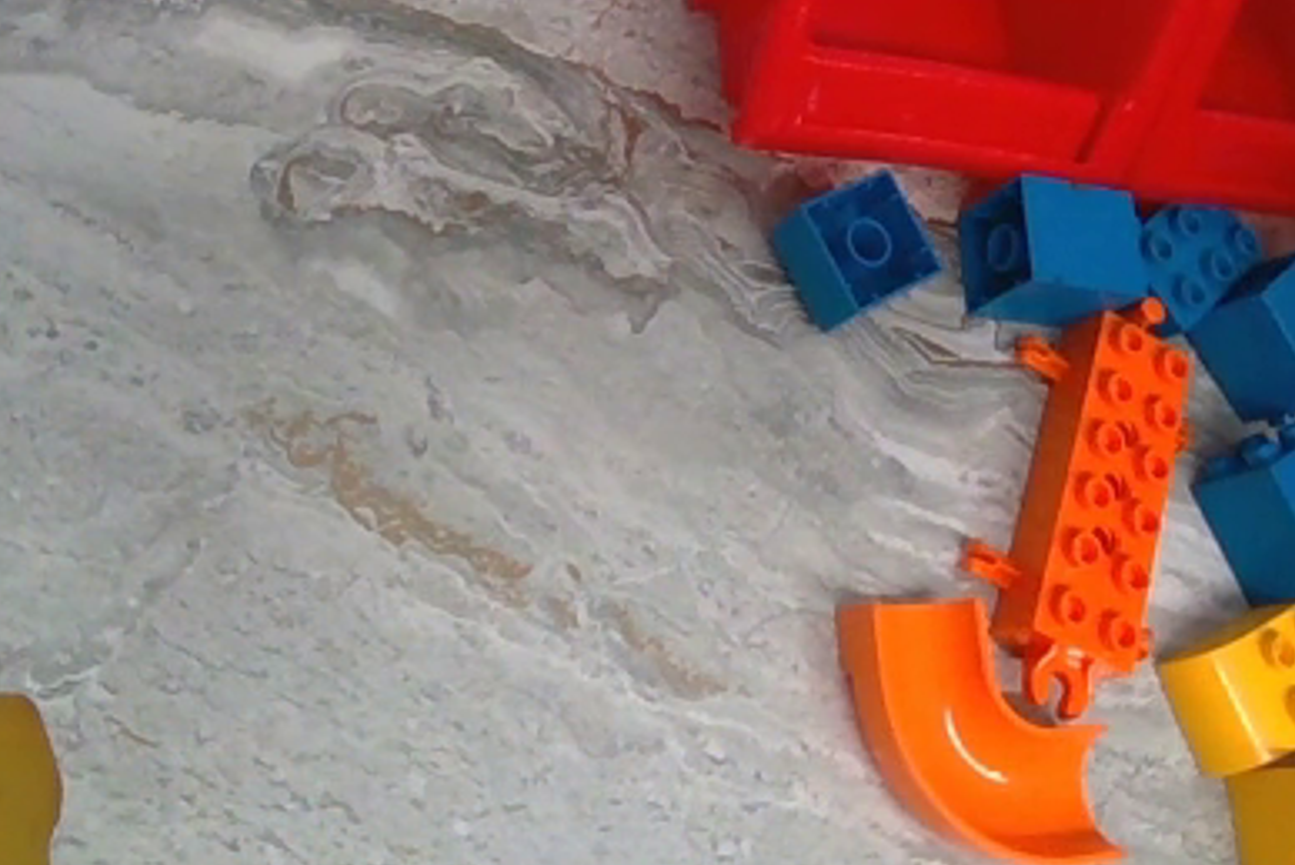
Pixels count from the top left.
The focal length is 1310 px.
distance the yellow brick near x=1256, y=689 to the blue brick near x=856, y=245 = 0.159 m.
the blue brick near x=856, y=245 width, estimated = 0.037 m.
